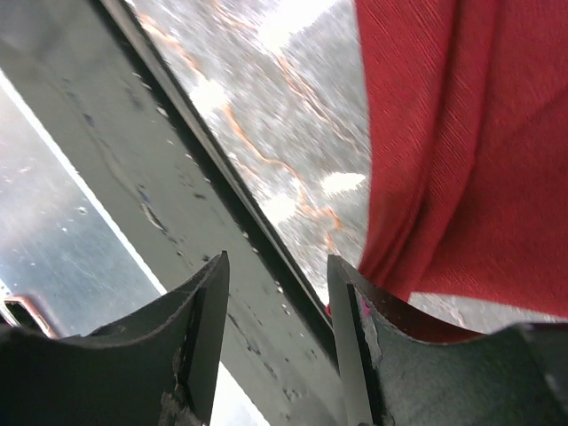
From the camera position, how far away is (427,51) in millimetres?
125

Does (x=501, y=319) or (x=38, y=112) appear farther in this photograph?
(x=38, y=112)

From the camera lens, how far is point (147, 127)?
0.716 ft

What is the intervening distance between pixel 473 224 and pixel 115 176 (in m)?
0.232

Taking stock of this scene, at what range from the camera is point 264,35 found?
158 mm

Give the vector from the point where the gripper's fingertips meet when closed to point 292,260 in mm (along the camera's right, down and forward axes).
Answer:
(8, 8, 68)

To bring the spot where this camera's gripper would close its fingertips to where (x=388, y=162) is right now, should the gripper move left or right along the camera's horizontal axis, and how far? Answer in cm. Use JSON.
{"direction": "right", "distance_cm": 4.8}

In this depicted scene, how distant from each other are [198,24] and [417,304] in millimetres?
185

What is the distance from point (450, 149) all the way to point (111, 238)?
270mm

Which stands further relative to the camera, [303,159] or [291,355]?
[291,355]

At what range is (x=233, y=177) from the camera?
0.207 metres

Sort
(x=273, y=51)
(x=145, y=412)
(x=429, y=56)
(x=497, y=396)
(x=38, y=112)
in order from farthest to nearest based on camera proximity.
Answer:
(x=38, y=112)
(x=273, y=51)
(x=429, y=56)
(x=145, y=412)
(x=497, y=396)

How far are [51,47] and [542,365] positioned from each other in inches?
11.19

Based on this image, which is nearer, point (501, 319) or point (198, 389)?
point (198, 389)

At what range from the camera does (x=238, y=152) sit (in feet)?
0.644

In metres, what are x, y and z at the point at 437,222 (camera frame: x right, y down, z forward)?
(0.064, 0.004, 0.144)

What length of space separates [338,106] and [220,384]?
0.953 ft

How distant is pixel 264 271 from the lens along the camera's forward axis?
9.14 inches

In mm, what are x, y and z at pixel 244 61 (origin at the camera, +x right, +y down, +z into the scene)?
(-18, -74, 168)

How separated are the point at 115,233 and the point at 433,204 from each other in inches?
9.87

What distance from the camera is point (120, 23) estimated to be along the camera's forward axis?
19.3 centimetres

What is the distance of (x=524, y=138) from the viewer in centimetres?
12.6

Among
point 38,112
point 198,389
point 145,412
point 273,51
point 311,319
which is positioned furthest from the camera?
point 38,112

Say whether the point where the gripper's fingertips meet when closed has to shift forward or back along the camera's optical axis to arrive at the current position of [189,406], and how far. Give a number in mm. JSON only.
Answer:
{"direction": "back", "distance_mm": 65}

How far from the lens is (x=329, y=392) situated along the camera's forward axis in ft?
0.856

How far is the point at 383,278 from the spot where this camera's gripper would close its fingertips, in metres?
0.050

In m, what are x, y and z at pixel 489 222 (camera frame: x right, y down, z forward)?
(0.084, 0.003, 0.140)
